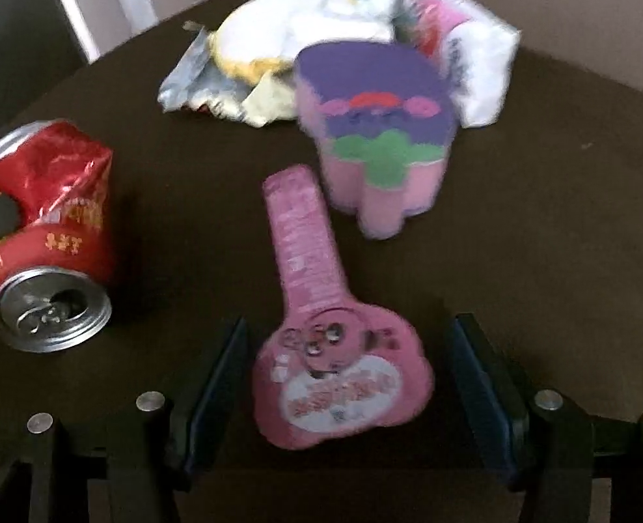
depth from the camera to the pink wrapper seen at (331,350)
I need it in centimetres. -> Approximately 11.3 centimetres.
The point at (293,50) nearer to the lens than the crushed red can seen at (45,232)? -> No.
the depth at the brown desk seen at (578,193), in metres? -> Approximately 0.147 metres.
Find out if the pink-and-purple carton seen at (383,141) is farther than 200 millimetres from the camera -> No.
